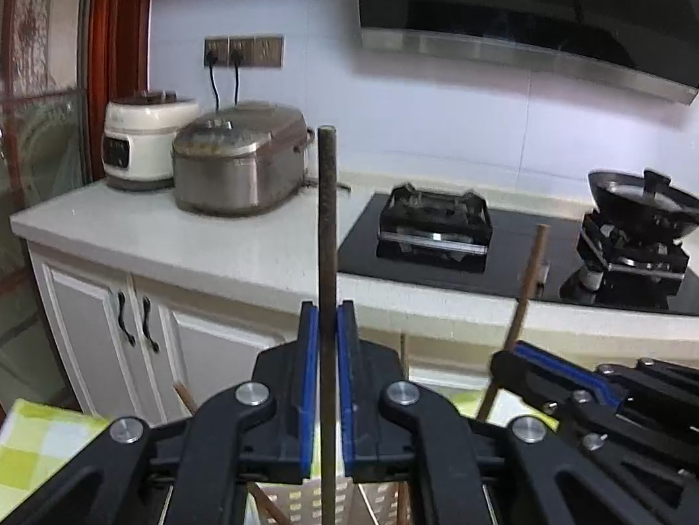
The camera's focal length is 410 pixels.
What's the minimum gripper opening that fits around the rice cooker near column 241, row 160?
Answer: 0.299 m
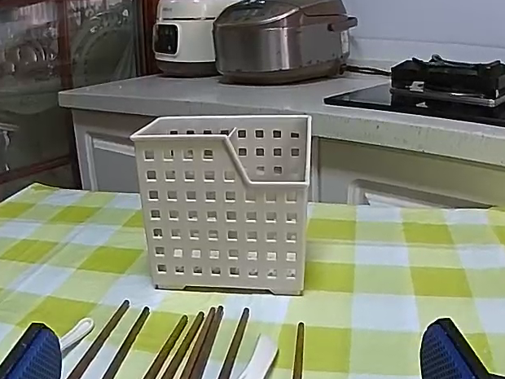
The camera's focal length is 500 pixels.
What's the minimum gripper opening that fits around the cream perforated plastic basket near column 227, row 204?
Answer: 0.143 m
